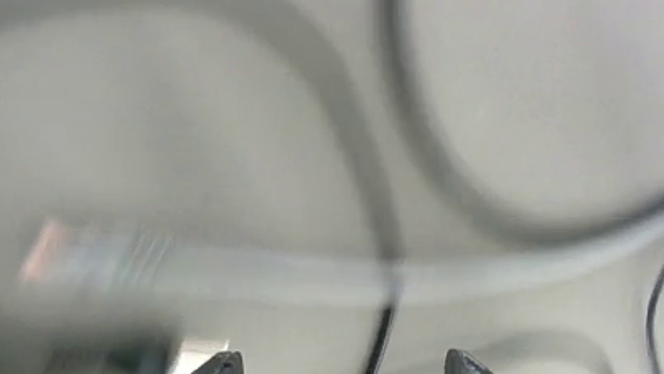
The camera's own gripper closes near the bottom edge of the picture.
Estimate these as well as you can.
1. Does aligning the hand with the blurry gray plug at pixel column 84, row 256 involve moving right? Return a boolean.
false
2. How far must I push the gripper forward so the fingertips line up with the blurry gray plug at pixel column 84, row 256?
Around 6.3cm forward.
